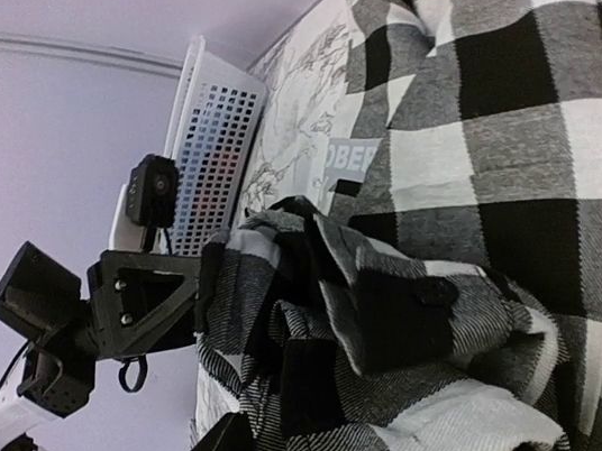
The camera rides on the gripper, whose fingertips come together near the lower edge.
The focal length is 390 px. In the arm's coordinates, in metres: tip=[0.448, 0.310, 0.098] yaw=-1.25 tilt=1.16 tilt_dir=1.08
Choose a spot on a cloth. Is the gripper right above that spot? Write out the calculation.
Cloth: at (474, 309)
Where the gripper would land: (348, 431)
Gap right in the image ~ 0.020 m
Gap up in the image ~ 0.032 m
Image right, in the arm's axes = (cos(yaw), sin(yaw)) = (cos(-1.25), sin(-1.25)) = (0.315, -0.949)
Image up, in the arm's axes = (-sin(yaw), cos(yaw)) = (0.949, 0.315)
Move = gap right * image right + gap up * image up = 0.020 * (0.315, -0.949) + 0.032 * (0.949, 0.315) = (0.037, -0.009) m
Target = tip + move = (0.448, 0.310) + (0.037, -0.009) = (0.485, 0.301) m
Distance to move = sqrt(0.037**2 + (-0.009)**2) = 0.038 m
Lined up (within 0.02 m)? 0.038 >= 0.02, so no
